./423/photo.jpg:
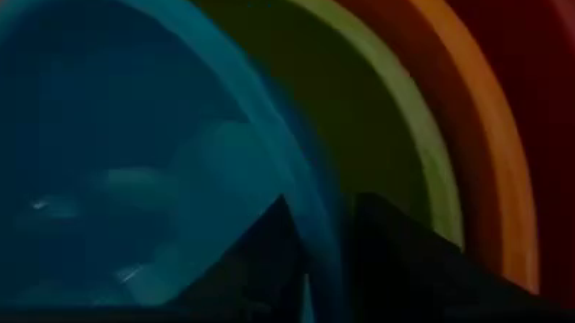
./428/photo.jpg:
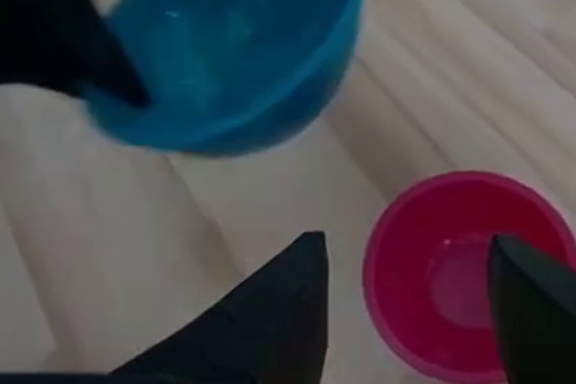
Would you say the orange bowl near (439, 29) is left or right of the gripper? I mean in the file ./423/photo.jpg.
Right.
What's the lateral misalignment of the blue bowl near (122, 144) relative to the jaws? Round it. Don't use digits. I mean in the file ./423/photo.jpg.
Six centimetres to the left.
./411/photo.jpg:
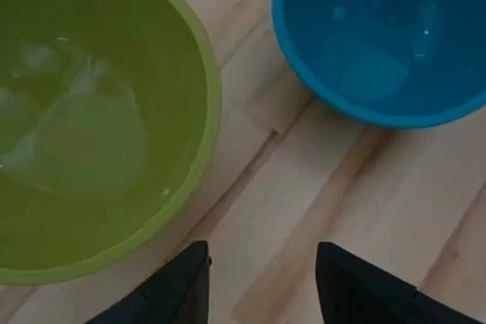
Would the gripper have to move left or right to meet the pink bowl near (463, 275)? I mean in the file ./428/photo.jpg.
Right.
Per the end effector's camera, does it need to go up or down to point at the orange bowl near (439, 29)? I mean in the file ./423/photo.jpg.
Up.
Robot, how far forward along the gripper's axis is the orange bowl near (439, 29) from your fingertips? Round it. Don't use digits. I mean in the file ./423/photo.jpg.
Three centimetres.
